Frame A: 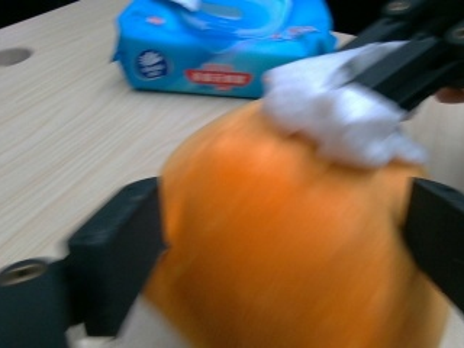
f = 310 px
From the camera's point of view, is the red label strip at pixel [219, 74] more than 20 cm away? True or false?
True

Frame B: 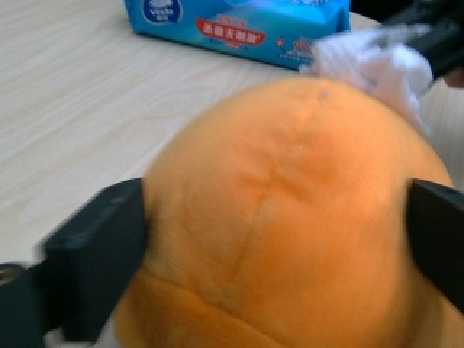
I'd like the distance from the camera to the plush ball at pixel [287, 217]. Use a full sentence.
The distance between the lens and the plush ball at pixel [287, 217] is 8.0 cm.

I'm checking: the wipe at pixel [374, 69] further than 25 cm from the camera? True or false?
False

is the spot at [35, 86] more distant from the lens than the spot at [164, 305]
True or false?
True

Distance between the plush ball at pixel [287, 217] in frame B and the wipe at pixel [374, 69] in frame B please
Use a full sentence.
The distance separating the plush ball at pixel [287, 217] in frame B and the wipe at pixel [374, 69] in frame B is roughly 6.9 cm.

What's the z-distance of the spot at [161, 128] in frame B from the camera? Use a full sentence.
Looking through the camera, the spot at [161, 128] in frame B is about 21.9 cm away.

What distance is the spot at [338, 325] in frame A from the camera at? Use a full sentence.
The range from the camera to the spot at [338, 325] in frame A is 8.3 cm.

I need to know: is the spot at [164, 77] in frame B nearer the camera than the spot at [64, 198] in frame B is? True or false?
False

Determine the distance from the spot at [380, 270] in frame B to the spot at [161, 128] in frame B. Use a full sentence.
Measured in 3D, the distance from the spot at [380, 270] in frame B to the spot at [161, 128] in frame B is 17.4 cm.

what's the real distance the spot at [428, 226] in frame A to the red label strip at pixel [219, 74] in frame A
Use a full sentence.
The segment joining the spot at [428, 226] in frame A and the red label strip at pixel [219, 74] in frame A has a length of 24.0 cm.

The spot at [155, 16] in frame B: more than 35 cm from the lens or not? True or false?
False

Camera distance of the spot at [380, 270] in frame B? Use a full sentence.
The distance between the lens and the spot at [380, 270] in frame B is 7.9 cm.

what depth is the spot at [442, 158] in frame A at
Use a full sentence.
The spot at [442, 158] in frame A has a depth from the camera of 24.0 cm.

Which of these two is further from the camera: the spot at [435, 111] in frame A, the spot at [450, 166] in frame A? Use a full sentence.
Between the spot at [435, 111] in frame A and the spot at [450, 166] in frame A, the greater distance from the camera belongs to the spot at [435, 111] in frame A.

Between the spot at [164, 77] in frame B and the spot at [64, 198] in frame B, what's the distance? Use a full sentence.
The actual distance between the spot at [164, 77] in frame B and the spot at [64, 198] in frame B is close to 12.9 cm.

